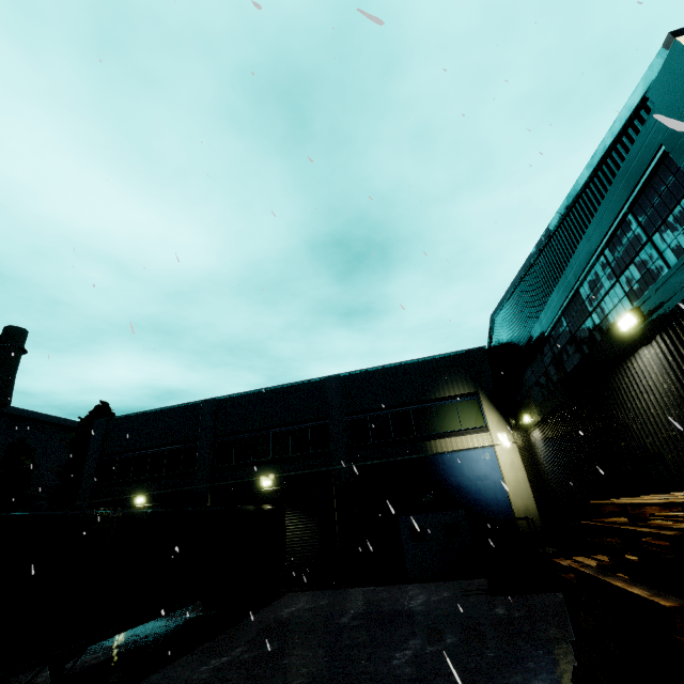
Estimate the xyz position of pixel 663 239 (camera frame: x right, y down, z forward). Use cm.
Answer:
(526, -167, 560)

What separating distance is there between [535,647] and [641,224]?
8.82 m

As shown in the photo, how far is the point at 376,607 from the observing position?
463 inches

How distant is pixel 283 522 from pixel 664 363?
16.1m

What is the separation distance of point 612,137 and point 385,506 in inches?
621

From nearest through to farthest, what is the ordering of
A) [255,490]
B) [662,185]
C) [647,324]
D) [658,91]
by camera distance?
[658,91], [662,185], [647,324], [255,490]

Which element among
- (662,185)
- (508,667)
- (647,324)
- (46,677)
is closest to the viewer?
(662,185)

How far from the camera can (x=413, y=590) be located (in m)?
13.6

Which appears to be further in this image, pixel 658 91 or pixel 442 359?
pixel 442 359

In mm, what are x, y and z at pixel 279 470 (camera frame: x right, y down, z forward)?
(-3371, 6943, 18438)

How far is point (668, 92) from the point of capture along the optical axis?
15.0ft

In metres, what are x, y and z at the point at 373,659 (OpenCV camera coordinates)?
(0.71, 7.13, 7.67)

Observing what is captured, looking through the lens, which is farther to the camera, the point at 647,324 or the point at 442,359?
the point at 442,359

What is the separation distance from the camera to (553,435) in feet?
38.8

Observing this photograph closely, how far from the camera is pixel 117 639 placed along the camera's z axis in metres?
11.5

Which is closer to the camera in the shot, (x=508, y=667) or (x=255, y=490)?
(x=508, y=667)

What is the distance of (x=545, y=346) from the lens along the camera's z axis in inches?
443

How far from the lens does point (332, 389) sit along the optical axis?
19375mm

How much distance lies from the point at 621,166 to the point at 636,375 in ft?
12.9

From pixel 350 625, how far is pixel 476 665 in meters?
4.54

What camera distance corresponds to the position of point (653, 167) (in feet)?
17.7

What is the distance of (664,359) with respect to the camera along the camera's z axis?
5.92m

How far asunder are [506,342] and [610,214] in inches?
362
